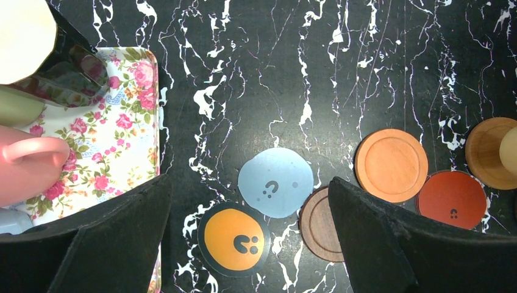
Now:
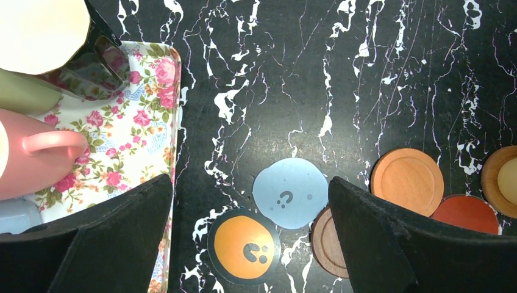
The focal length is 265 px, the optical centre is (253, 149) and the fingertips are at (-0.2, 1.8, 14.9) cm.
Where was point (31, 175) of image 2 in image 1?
[17, 184]
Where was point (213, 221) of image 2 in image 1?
[201, 216]
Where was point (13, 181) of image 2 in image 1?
[1, 191]
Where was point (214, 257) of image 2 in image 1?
[206, 252]
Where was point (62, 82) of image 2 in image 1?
[43, 92]
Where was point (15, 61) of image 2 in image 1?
out of view
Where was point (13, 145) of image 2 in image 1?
out of view
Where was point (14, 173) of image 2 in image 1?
[1, 182]
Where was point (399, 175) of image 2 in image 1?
[382, 156]
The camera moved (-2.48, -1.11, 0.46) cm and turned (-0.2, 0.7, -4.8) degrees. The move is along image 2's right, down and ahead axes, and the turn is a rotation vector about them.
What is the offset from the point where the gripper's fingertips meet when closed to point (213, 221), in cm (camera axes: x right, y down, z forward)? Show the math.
In image 1: (201, 216)
Lens distortion: small
Without the rotation = (201, 216) rotated by (0.2, -0.7, 4.8) degrees = (192, 210)
Shift in x = 192 - 213 = -21 px
Pixels from centre = 192 - 253 = -61 px
Depth = (focal length * move right - pixels from centre * move ahead) / shift = (265 * (-2.48) - (-61) * 0.46) / (-21) = (-657.2 - (-28.06)) / (-21) = -629.14 / (-21) = 30.0 cm
Right of the camera = (x - centre x) * depth / focal length = (213 - 253) * 30.0 / 265 = -4.5 cm
Down from the camera = (y - centre y) * depth / focal length = (221 - 149) * 30.0 / 265 = 8.2 cm
Offset = (right, down, depth) - fingertips = (-4.5, 8.2, 30.0) - (-0.2, 1.8, 14.9) = (-4.3, 6.4, 15.1) cm
Between the fingers? no
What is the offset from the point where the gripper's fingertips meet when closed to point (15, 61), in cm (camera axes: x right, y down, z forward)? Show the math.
In image 1: out of view, so can't triangulate
Estimated depth ≈ 19.3 cm
Right of the camera ≈ -17.6 cm
Down from the camera ≈ -6.5 cm
Offset = (right, down, depth) - fingertips = (-17.6, -6.5, 19.3) - (-0.2, 1.8, 14.9) = (-17.4, -8.3, 4.4) cm
Between the fingers? no
